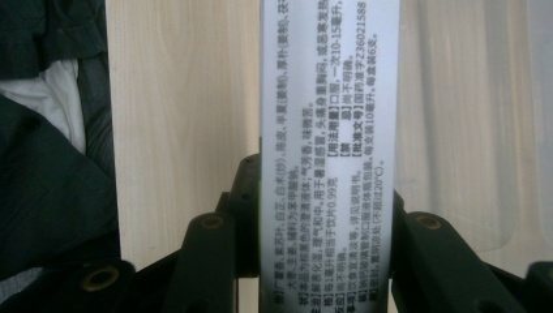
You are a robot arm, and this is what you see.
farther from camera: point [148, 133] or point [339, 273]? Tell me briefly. Point [148, 133], I'd say.
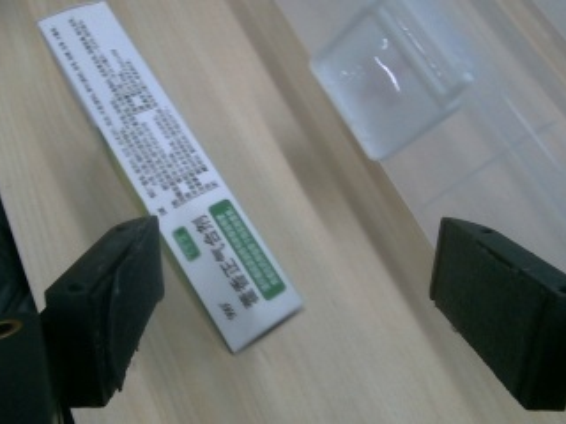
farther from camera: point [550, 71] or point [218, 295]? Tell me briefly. Point [550, 71], I'd say.
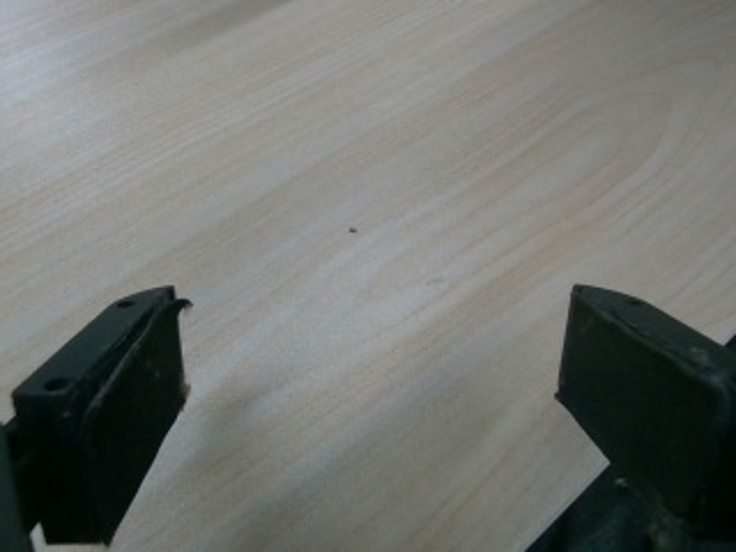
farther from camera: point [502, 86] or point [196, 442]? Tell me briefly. Point [502, 86], I'd say.
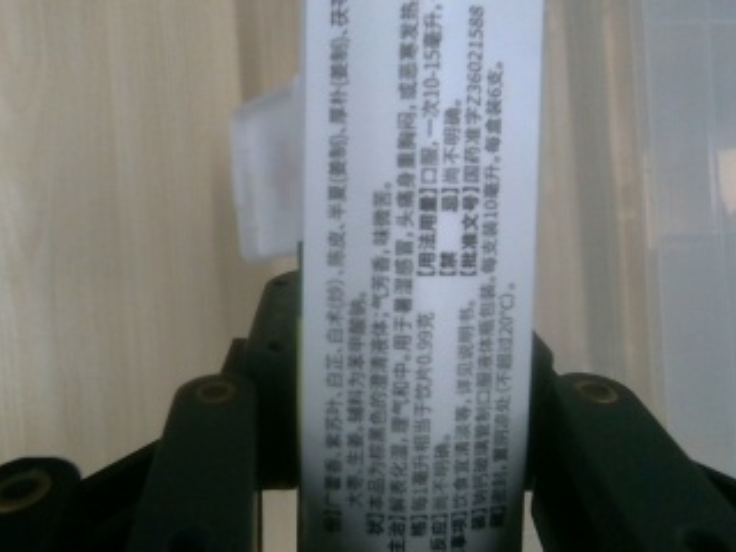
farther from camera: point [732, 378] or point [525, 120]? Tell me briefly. Point [732, 378], I'd say.
